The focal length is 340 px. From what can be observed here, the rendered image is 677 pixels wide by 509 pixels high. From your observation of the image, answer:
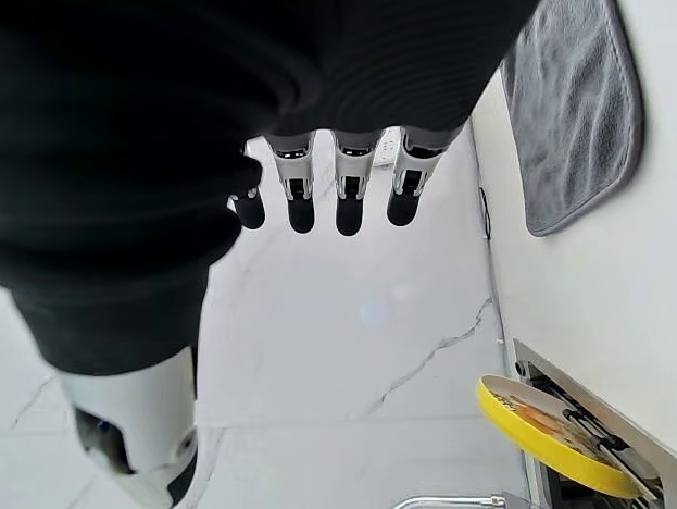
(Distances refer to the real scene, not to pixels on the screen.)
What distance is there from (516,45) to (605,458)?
0.44m

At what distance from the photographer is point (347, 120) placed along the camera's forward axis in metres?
0.09

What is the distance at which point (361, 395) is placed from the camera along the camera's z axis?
732 millimetres

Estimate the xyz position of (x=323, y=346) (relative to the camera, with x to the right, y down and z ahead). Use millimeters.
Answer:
(-35, 207, 755)

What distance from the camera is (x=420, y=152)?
12.4cm

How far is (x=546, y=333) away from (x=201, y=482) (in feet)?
2.65

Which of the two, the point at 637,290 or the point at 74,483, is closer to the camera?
the point at 637,290

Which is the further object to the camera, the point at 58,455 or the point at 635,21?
the point at 58,455

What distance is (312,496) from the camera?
730 mm

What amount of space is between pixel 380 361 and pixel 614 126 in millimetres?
581

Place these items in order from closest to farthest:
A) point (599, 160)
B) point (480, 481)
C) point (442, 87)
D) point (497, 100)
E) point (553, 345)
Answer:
point (442, 87)
point (599, 160)
point (553, 345)
point (497, 100)
point (480, 481)

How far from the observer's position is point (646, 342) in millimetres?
255

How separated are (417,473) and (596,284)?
0.58 metres

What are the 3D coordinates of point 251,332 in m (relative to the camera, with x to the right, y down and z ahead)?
(-0.205, 0.184, 0.786)

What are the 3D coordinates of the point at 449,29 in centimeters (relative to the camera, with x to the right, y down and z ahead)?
(2.0, -4.0, 6.4)

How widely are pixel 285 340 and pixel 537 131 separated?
23.82 inches

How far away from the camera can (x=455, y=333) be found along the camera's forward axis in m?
0.71

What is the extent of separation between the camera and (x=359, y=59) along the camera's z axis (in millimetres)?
68

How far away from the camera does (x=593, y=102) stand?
28.3 centimetres

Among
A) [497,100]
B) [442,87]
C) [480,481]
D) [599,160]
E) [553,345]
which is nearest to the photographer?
[442,87]

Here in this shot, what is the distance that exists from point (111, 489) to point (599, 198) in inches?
41.46

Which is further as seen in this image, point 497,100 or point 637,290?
point 497,100

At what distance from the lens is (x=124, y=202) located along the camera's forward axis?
0.04 metres
